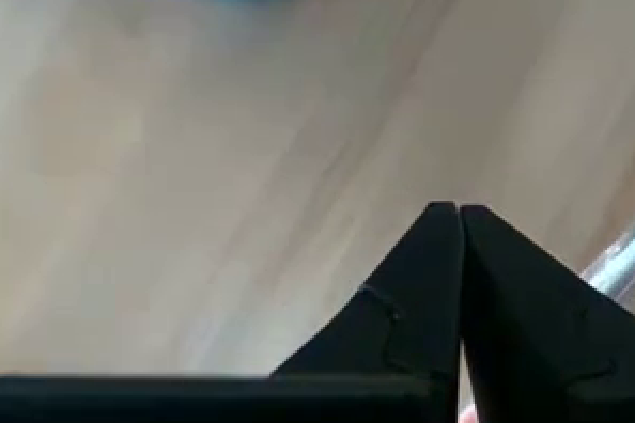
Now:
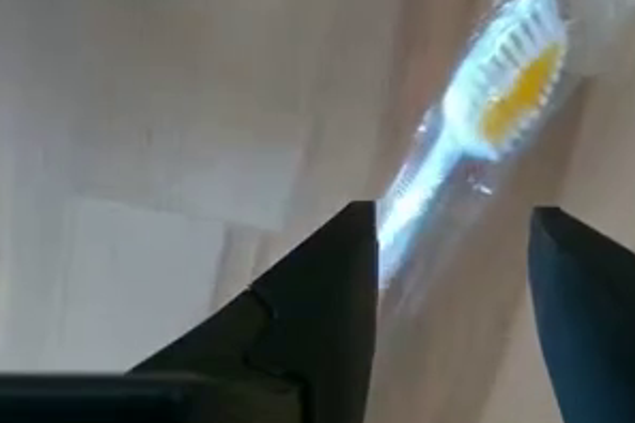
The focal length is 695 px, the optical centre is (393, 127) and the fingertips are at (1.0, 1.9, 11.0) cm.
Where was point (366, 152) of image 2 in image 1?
[591, 232]
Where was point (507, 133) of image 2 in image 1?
out of view
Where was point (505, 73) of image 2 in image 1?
out of view
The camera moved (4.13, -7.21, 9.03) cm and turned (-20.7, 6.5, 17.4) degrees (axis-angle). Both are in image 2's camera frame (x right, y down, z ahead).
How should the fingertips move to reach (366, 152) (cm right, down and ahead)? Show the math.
Same point in image 1: (591, 232)
Lens distortion: small
With the camera's turn undone = (591, 232) rotated by (20.7, -6.5, -17.4) degrees = (496, -71)
Parallax in y = -71 - 152 = -223 px
Pixels from centre = -71 - 127 = -198 px
Depth = (focal length * move down - pixels from centre * move ahead) / parallax = (695 * (-7.21) - (-198) * 9.03) / (-223) = (-5010.95 - (-1787.94)) / (-223) = -3223.01 / (-223) = 14.5 cm
Right of the camera = (x - centre x) * depth / focal length = (366 - 393) * 14.5 / 695 = -0.6 cm
Down from the camera = (y - centre y) * depth / focal length = (152 - 127) * 14.5 / 695 = 0.5 cm
From the fingertips = (right, down, depth) - fingertips = (-0.6, 0.5, 14.5) - (1.0, 1.9, 11.0) = (-1.6, -1.4, 3.5) cm
Is that point where the fingertips would close? no
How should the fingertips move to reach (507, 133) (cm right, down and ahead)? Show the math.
Same point in image 1: out of view, so can't triangulate
Depth by eye: about 12.9 cm
Right of the camera = (x - centre x) * depth / focal length = (507 - 393) * 12.9 / 695 = 2.1 cm
Down from the camera = (y - centre y) * depth / focal length = (133 - 127) * 12.9 / 695 = 0.1 cm
From the fingertips = (right, down, depth) - fingertips = (2.1, 0.1, 12.9) - (1.0, 1.9, 11.0) = (1.1, -1.8, 1.9) cm
Is that point where the fingertips would close? no
